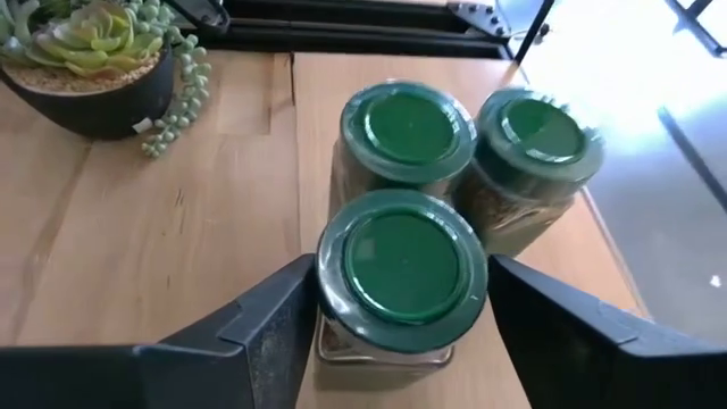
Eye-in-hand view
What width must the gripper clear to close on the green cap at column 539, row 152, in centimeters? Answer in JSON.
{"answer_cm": 4.2}

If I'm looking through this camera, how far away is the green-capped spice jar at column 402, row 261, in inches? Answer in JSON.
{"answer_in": 3.6}

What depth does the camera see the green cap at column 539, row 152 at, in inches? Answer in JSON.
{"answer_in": 4.7}

